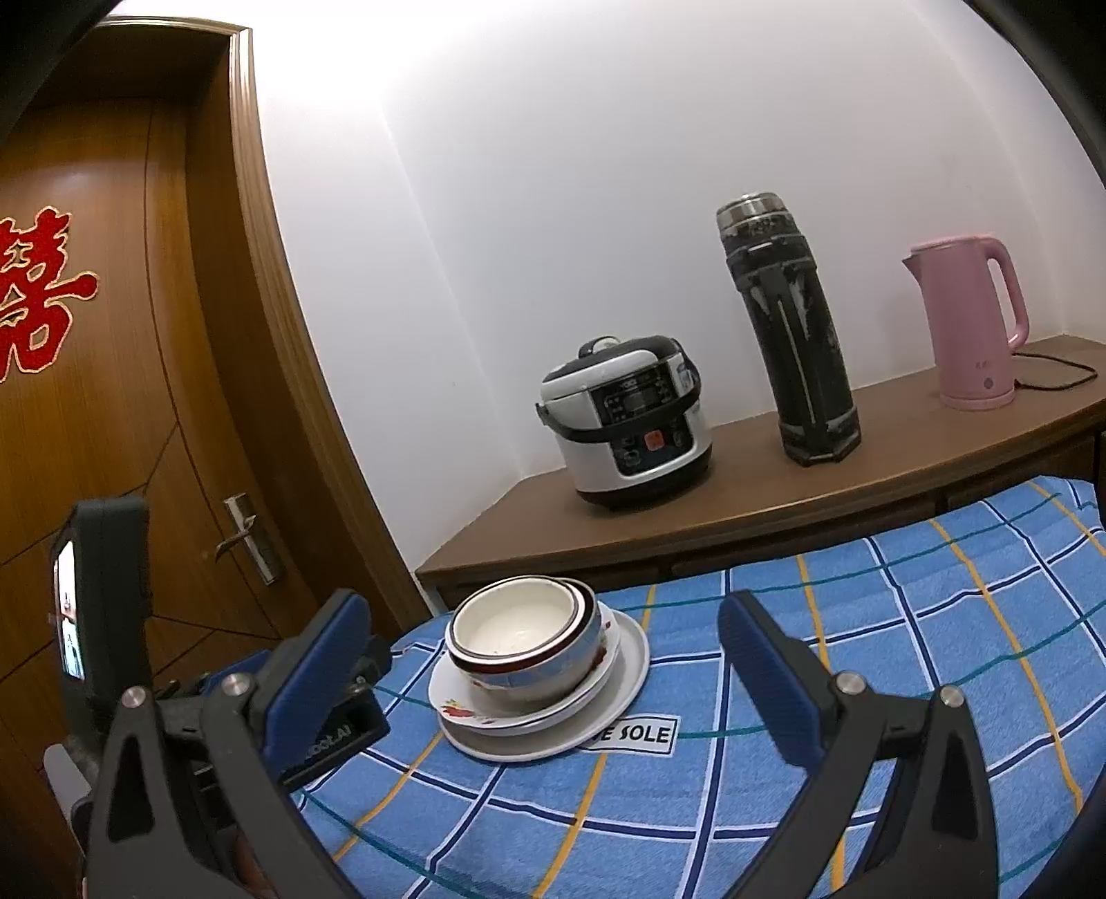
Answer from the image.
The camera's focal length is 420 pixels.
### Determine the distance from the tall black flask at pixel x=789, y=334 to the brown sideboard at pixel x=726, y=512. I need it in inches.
8.3 in.

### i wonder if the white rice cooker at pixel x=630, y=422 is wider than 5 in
Yep.

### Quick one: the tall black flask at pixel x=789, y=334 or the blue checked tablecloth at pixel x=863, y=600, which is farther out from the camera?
The tall black flask.

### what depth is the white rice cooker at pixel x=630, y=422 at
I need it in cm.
49.5 cm.

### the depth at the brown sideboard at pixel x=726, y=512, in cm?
43.2 cm.

